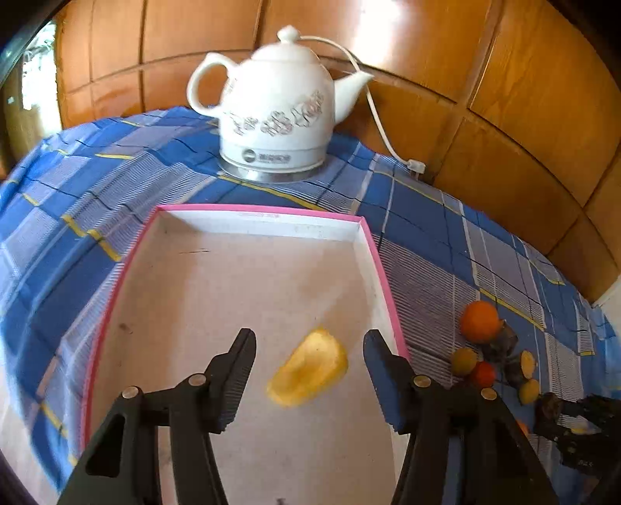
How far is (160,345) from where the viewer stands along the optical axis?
13.0cm

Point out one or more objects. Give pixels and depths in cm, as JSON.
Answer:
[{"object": "white kettle", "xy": [276, 105], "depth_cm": 20.0}, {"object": "pink-rimmed tray", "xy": [379, 273], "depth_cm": 16.6}]

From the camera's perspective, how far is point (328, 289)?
7.14 inches

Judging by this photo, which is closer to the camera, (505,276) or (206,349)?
(206,349)

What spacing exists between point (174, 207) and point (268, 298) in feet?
0.371

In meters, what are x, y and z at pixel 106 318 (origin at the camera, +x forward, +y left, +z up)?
(0.106, 0.126, -0.030)

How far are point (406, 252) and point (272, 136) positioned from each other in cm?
18.6

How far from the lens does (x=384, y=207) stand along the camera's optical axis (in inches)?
10.70

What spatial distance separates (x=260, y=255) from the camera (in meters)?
0.190

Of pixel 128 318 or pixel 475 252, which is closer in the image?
pixel 128 318

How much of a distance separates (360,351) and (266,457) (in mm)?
92

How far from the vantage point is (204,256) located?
0.591 ft

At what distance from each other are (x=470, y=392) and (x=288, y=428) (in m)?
0.099

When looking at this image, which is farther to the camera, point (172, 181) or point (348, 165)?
point (348, 165)

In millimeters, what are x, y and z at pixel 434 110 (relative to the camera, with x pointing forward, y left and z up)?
(291, -209, 268)

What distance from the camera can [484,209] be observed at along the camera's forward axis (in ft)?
1.218

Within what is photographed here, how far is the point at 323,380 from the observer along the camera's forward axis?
114 mm

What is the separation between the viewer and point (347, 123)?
36.8 centimetres
